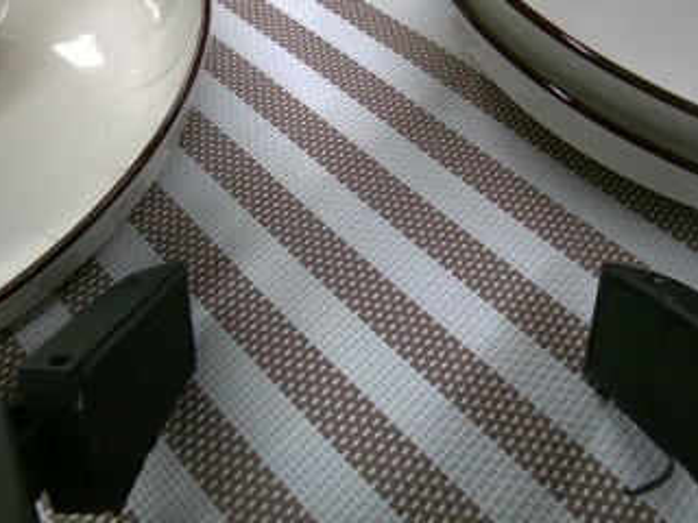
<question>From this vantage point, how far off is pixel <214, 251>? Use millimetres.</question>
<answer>It's 111 millimetres away.</answer>
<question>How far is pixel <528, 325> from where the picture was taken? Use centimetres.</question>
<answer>I'd estimate 10.2 centimetres.</answer>
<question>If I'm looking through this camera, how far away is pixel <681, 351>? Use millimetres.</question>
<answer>About 64 millimetres from the camera.</answer>
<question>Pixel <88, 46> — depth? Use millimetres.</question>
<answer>I'd estimate 131 millimetres.</answer>
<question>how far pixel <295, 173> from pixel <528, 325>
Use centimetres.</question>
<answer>Best guess: 6.7 centimetres.</answer>
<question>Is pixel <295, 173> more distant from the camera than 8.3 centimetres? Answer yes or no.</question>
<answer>Yes</answer>
